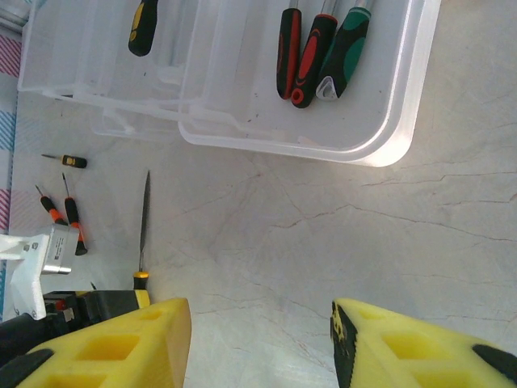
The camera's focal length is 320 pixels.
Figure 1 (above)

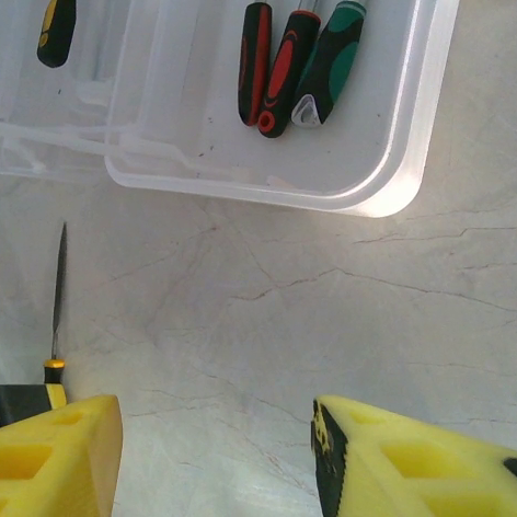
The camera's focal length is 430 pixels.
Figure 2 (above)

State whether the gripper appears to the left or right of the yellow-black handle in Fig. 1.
right
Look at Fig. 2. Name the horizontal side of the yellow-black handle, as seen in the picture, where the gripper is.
right
